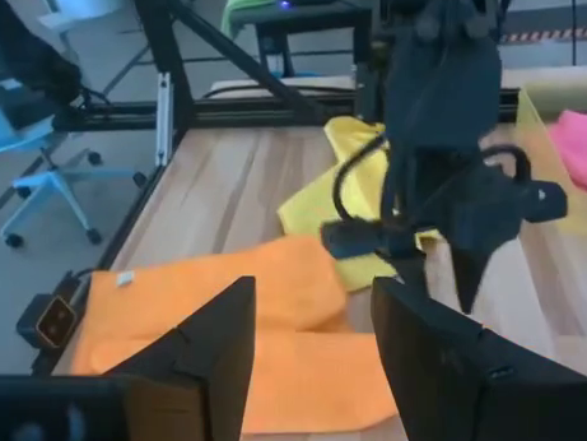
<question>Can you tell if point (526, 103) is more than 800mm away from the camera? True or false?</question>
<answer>false</answer>
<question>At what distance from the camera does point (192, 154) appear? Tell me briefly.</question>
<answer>684mm from the camera.</answer>
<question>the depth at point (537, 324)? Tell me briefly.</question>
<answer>About 413mm from the camera.</answer>
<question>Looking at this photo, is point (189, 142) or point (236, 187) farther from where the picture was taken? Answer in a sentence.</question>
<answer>Point (189, 142) is deeper.</answer>
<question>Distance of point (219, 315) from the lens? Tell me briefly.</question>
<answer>80mm, roughly.</answer>
